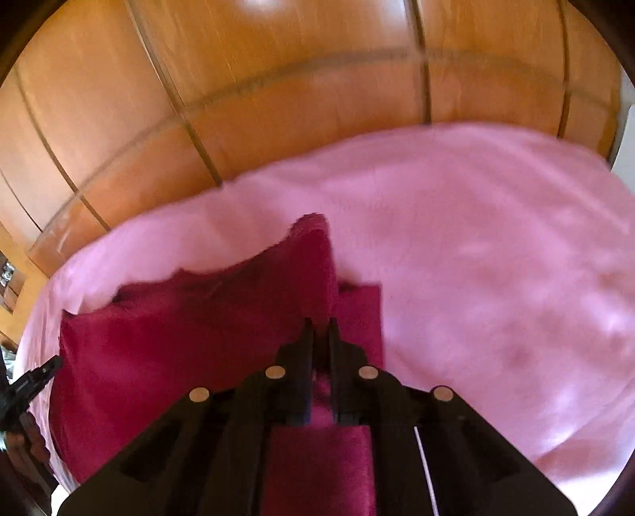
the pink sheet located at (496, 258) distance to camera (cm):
16.7
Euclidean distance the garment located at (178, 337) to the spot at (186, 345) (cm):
1.1
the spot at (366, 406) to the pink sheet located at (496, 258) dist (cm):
17.7
